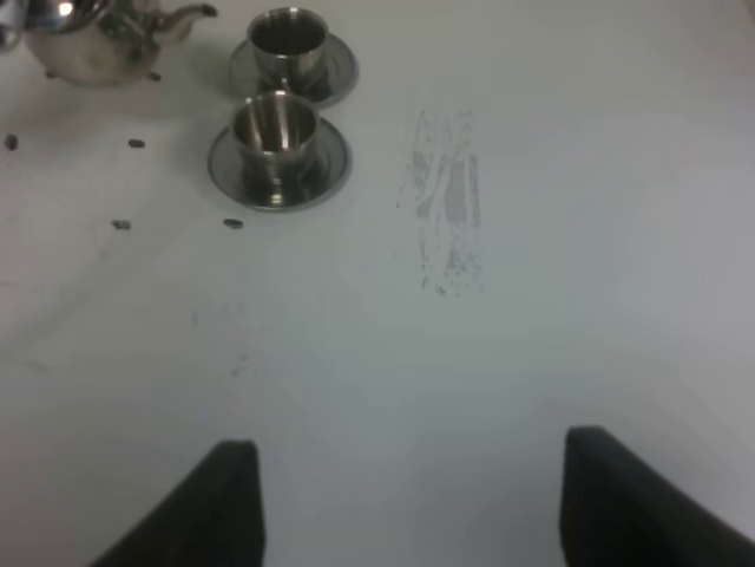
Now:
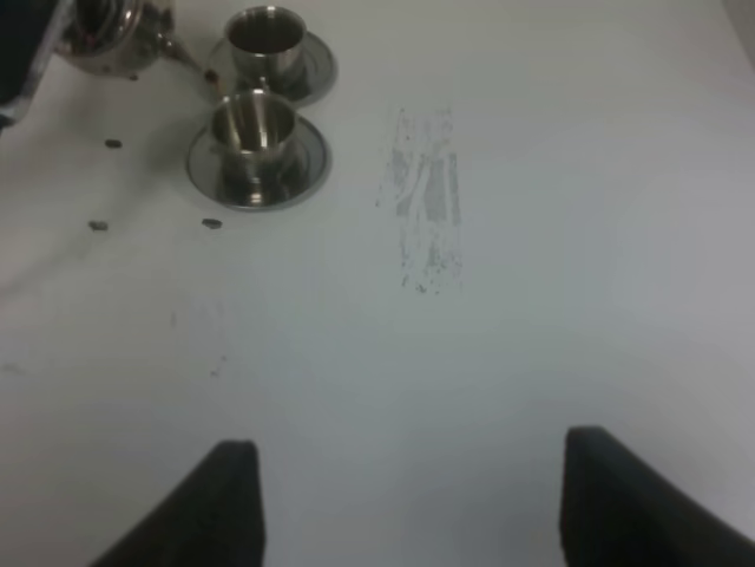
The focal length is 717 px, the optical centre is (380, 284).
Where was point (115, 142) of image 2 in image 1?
[138, 142]
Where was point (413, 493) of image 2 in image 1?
[430, 495]
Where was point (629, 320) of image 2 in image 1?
[650, 325]
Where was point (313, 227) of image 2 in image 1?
[333, 228]
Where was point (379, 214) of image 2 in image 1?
[399, 215]
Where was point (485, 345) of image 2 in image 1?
[504, 348]
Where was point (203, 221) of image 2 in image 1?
[224, 221]
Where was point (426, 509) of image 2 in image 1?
[443, 512]
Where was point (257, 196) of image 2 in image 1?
[278, 197]
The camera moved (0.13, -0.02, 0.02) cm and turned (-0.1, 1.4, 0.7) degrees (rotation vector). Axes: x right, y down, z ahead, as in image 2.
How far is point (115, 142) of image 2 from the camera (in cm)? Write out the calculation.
Match in image 1: (138, 142)
Lens distortion: small
Without the rotation = (138, 142) rotated by (0.1, -1.4, -0.7) degrees = (116, 143)
Parallax in x = 116 - 115 = 1 px, too small to triangulate
Depth by eye ≈ 50.5 cm
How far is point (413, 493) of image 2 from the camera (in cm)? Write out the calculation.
Match in image 1: (430, 495)
Lens distortion: small
Without the rotation = (430, 495) rotated by (0.1, -1.4, -0.7) degrees = (415, 493)
Parallax in x = 415 - 413 = 2 px, too small to triangulate
Depth by eye ≈ 36.3 cm
